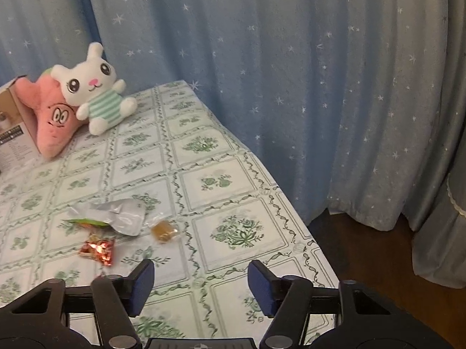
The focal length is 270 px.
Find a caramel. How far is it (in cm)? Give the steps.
Pixel: (163, 230)
Endpoints: (157, 221), (170, 240)
Size in the image = √((170 - 157)² + (240 - 221)²) = 23 px
Actual size ≈ 2.5 cm
Depth = focal length · actual size / size in the image = 270 · 2.5 / 23 = 29.3 cm
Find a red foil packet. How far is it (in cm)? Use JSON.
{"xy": [99, 248], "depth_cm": 27.9}
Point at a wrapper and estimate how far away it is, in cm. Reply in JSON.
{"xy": [110, 217], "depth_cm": 30.5}
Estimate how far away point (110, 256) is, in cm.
27.7
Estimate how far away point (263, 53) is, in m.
0.656
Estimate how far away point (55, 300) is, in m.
0.073
